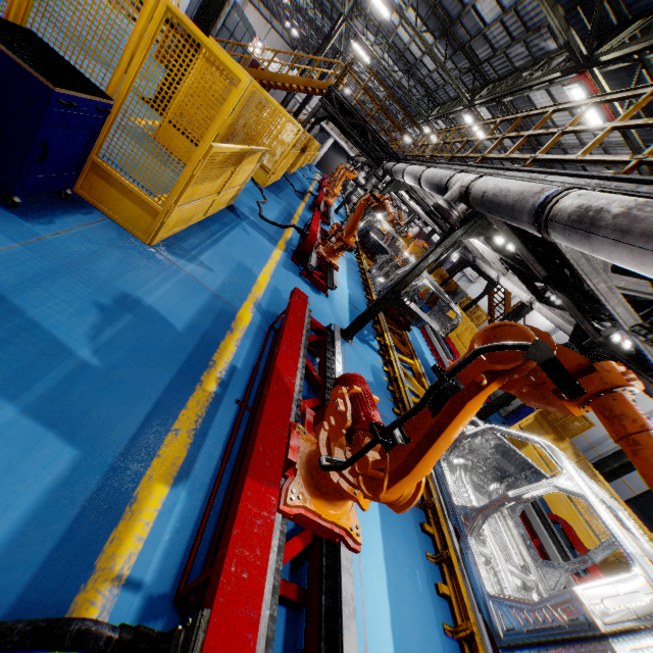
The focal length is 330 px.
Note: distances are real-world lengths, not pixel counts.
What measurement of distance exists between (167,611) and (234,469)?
100cm

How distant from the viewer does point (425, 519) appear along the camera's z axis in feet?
14.0

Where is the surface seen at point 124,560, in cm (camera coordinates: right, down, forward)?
(-115, 134, 187)

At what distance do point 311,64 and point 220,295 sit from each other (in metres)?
22.3

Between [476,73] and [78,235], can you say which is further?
[476,73]

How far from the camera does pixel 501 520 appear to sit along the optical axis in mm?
4953

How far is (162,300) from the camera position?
3.63m

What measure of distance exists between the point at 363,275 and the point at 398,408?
7.23 metres

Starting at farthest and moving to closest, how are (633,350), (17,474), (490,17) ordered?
(490,17)
(633,350)
(17,474)

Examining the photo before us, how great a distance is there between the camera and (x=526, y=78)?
440 inches

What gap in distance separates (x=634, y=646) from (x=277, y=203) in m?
11.5

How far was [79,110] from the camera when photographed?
293cm

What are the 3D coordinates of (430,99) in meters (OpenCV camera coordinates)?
(6.96, -15.26, 21.95)

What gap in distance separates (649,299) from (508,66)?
13154mm

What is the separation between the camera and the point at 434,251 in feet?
19.3

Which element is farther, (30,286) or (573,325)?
(573,325)

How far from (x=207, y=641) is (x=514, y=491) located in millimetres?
3251

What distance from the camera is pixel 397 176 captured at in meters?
10.3

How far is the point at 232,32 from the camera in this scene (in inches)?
859

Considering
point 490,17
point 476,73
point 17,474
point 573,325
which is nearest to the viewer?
point 17,474

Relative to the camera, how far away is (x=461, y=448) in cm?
499

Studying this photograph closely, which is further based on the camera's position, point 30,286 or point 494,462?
point 494,462

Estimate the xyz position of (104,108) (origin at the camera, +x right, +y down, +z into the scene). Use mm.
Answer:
(-2172, -2132, 3195)
